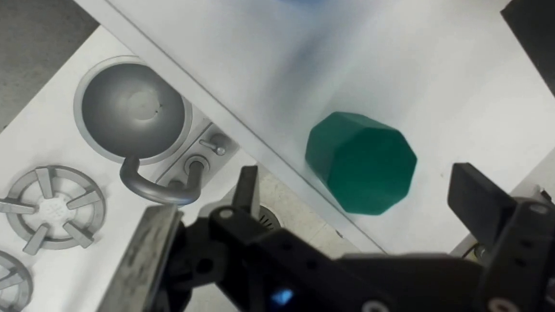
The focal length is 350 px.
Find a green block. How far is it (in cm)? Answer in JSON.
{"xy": [360, 154], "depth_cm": 14.0}
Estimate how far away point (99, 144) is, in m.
0.518
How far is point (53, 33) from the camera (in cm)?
86.4
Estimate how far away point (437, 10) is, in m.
0.175
